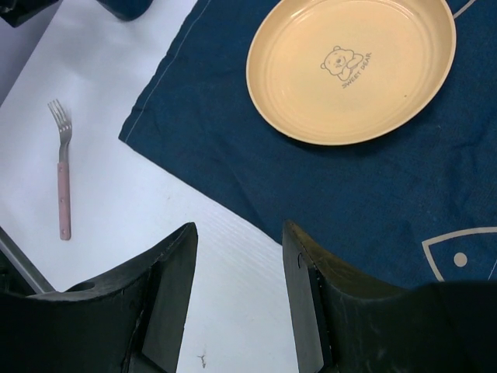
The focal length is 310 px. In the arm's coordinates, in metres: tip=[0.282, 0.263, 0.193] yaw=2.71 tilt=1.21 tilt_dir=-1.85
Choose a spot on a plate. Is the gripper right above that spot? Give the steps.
Plate: at (342, 70)
Where the gripper would land: (308, 256)
Error right in the image ≈ 0.052 m
Error up in the image ≈ 0.187 m
Image right, in the arm's axes = (cos(yaw), sin(yaw)) = (cos(2.71), sin(2.71)) = (-0.908, 0.418)
Image up, in the arm's axes = (-sin(yaw), cos(yaw)) = (-0.418, -0.908)
Move = error right · image right + error up · image up = 0.052 · (-0.908, 0.418) + 0.187 · (-0.418, -0.908) = (-0.125, -0.148) m
New position = tip + move = (0.282, 0.263) + (-0.125, -0.148) = (0.157, 0.115) m
Length of the move = √((-0.125)² + (-0.148)²) = 0.194 m
Lined up (within 0.02 m)? 0.194 ≥ 0.02, so no
